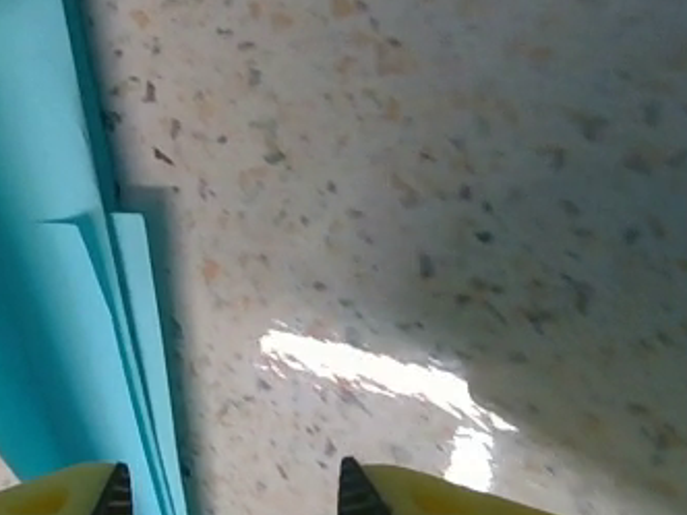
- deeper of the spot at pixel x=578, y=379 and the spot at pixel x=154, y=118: the spot at pixel x=154, y=118
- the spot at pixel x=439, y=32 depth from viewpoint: 100 mm
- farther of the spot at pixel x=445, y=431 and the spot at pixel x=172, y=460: the spot at pixel x=172, y=460
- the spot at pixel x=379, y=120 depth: 106 mm
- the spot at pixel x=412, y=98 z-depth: 103 mm
